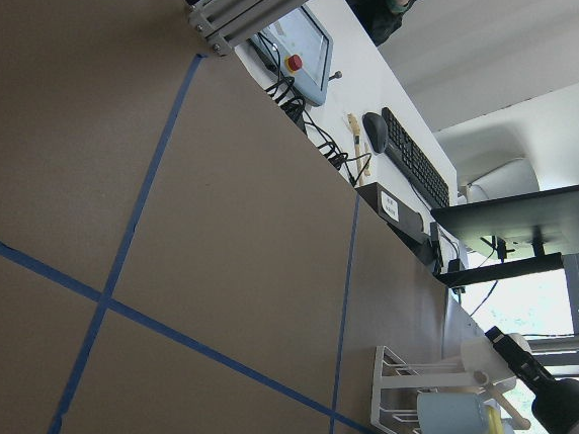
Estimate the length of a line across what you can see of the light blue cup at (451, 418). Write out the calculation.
Actual span ≈ 9.5 cm
Opposite edges: (418, 418), (487, 418)
Span in pixels = 487 − 418 = 69 px
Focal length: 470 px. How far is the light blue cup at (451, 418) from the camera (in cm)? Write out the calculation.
Depth = focal length × actual span ÷ span in pixels = 470 × 9.5 ÷ 69 = 64.7 cm
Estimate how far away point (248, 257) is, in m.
0.601
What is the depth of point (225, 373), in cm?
52.9
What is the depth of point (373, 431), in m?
0.746
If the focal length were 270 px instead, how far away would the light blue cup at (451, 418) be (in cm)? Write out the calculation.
Depth = focal length × actual span ÷ span in pixels = 270 × 9.5 ÷ 69 = 37.2 cm
